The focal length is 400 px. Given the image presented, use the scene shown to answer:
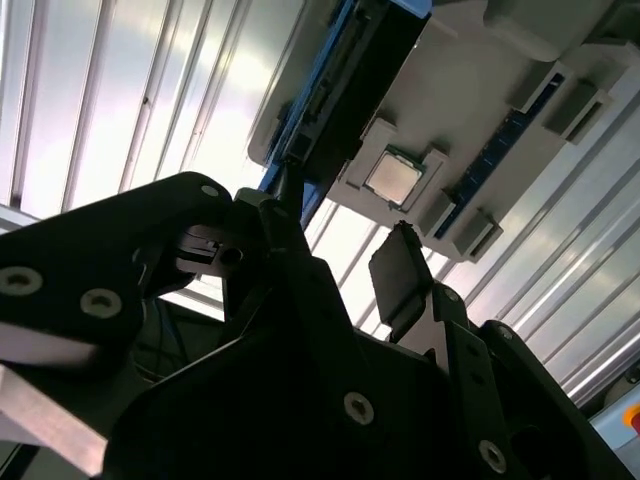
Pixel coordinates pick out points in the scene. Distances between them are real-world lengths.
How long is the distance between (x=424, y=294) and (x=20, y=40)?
0.32 metres

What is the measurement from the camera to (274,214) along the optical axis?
0.11 m

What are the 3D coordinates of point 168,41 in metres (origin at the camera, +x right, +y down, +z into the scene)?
(-0.102, -0.135, 0.270)

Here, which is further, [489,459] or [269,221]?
[269,221]

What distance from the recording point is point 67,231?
0.241 feet

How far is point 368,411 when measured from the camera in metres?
0.07

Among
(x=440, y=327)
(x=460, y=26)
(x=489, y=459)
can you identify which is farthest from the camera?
(x=460, y=26)

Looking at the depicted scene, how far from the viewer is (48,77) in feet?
0.92

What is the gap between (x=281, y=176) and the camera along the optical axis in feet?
0.46

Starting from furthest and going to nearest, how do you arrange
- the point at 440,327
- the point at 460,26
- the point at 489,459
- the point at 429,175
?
1. the point at 429,175
2. the point at 460,26
3. the point at 440,327
4. the point at 489,459

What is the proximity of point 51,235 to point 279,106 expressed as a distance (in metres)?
0.23

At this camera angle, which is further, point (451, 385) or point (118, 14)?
point (118, 14)

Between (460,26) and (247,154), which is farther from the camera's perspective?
(247,154)

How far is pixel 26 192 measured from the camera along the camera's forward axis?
1.063 feet

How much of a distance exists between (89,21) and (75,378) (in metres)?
0.29

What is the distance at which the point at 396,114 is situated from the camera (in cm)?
28.3

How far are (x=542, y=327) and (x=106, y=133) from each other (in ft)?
1.41

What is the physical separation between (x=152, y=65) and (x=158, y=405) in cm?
27.9

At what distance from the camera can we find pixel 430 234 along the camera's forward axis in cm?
30.6

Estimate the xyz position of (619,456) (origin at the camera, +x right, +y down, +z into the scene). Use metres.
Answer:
(0.330, 0.239, 0.430)

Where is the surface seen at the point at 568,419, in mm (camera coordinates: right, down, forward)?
(57, 41, 90)

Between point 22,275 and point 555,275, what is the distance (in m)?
0.40

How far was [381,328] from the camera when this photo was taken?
392 millimetres
